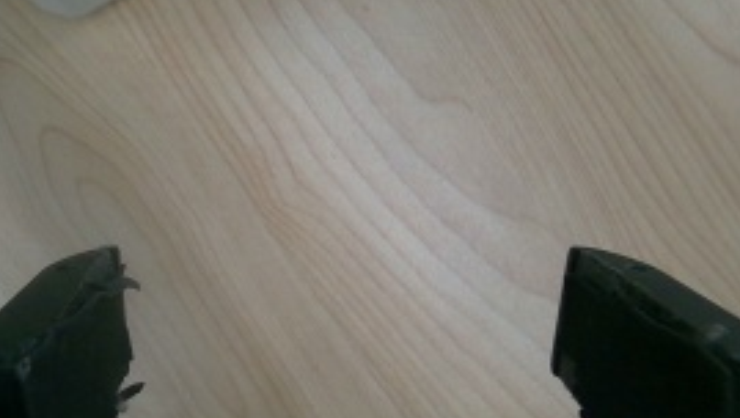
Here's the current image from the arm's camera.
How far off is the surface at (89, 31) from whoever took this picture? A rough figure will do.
Approx. 20 centimetres.
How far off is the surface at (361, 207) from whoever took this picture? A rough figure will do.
Approx. 22 centimetres.
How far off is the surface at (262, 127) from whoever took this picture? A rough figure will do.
Approx. 21 centimetres.
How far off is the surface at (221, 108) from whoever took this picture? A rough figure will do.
Approx. 21 centimetres.
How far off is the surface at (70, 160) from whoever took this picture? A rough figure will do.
Approx. 20 centimetres.
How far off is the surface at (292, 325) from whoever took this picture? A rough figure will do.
Approx. 21 centimetres.
